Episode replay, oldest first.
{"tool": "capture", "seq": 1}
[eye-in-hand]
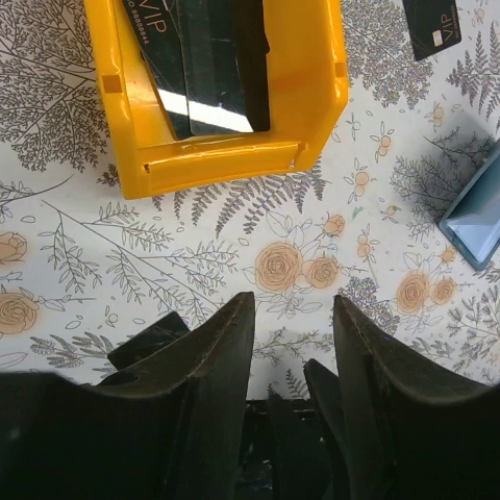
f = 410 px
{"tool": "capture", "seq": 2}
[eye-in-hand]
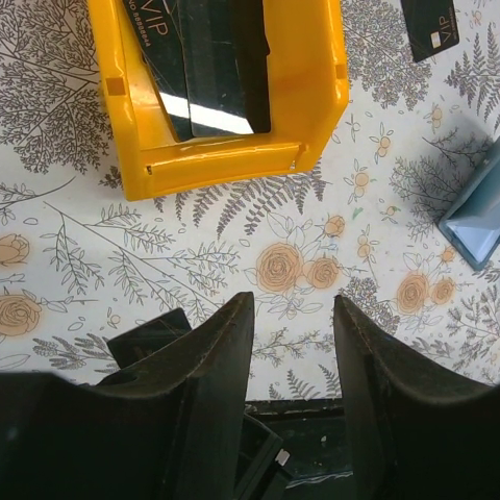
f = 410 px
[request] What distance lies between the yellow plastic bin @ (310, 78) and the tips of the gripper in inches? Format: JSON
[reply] {"result_in": 5.6}
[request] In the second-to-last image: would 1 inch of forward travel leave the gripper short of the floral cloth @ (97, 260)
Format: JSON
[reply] {"result": true}
